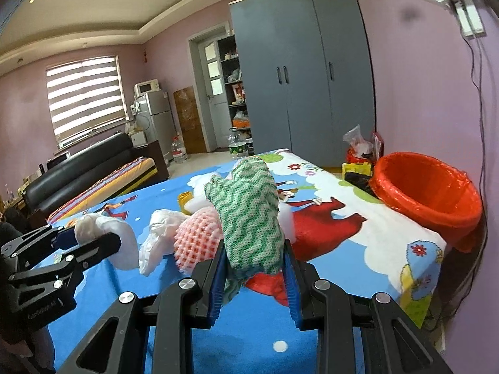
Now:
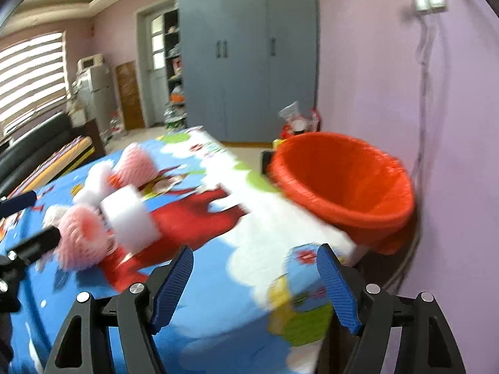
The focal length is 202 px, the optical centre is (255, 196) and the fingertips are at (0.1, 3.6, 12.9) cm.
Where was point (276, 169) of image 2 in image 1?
[382, 183]
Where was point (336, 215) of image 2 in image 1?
[436, 218]
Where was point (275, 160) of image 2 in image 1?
[376, 177]
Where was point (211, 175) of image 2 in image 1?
[321, 189]
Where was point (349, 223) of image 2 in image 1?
[445, 224]
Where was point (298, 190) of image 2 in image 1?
[405, 198]
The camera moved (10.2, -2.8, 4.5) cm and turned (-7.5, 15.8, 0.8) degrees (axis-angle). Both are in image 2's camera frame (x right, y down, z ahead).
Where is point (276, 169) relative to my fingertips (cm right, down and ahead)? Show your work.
In image 1: (382, 183)
Lens distortion: too large to triangulate
Estimated depth ≈ 30.8 cm
Right of the camera = (x - centre x) · depth / focal length = (276 - 255) · 30.8 / 202 = 3.2 cm
Down from the camera = (y - centre y) · depth / focal length = (169 - 196) · 30.8 / 202 = -4.1 cm
From the fingertips = (right, down, depth) - fingertips = (3.2, -4.1, 30.8) - (0.1, 3.6, 12.9) = (3.1, -7.7, 17.9) cm
Between the fingers? no
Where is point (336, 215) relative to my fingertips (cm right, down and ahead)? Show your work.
In image 1: (436, 218)
Lens distortion: too large to triangulate
Estimated depth ≈ 23.8 cm
Right of the camera ≈ 10.2 cm
Down from the camera ≈ 2.4 cm
From the fingertips = (right, down, depth) - fingertips = (10.2, 2.4, 23.8) - (0.1, 3.6, 12.9) = (10.1, -1.2, 10.9) cm
Between the fingers? no
